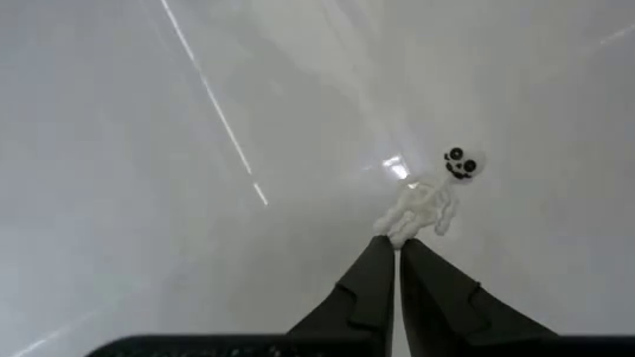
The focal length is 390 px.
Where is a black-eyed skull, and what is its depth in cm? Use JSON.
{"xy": [466, 160], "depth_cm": 16.5}
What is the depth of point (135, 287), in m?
0.158
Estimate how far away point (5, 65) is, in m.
0.165
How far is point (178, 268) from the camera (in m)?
0.159
